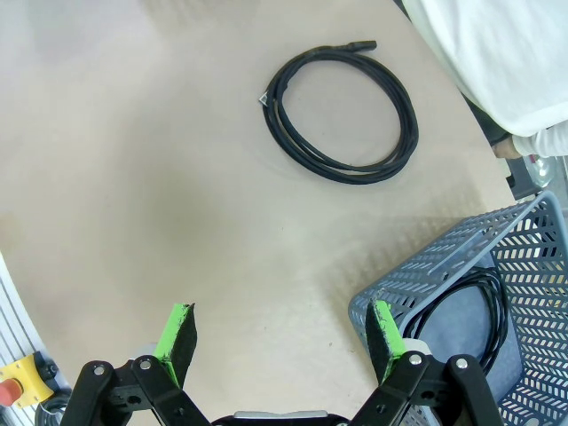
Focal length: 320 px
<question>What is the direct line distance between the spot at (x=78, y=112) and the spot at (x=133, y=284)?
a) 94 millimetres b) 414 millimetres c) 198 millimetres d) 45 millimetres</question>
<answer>c</answer>
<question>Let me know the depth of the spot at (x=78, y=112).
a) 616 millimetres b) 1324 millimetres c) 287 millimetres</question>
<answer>c</answer>
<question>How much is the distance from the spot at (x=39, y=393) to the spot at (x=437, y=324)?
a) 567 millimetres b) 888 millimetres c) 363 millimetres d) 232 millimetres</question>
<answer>a</answer>
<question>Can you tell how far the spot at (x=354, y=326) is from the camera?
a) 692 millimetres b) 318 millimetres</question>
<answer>b</answer>
